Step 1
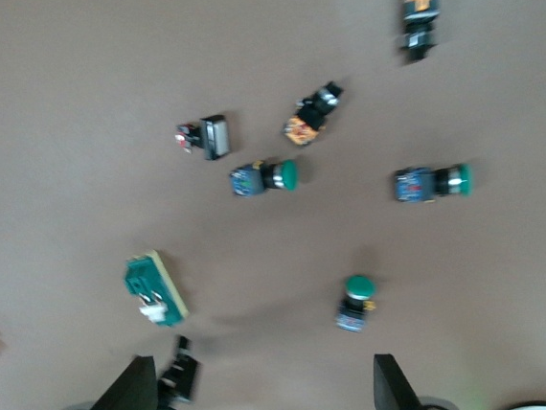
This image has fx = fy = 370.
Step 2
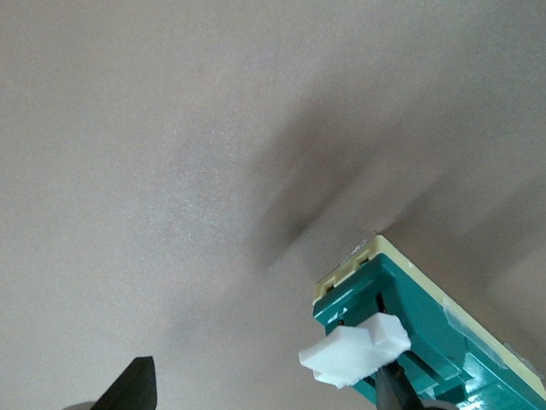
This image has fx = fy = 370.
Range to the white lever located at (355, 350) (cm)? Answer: 13.3 centimetres
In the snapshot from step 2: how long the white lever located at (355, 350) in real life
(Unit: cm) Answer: 4.0 centimetres
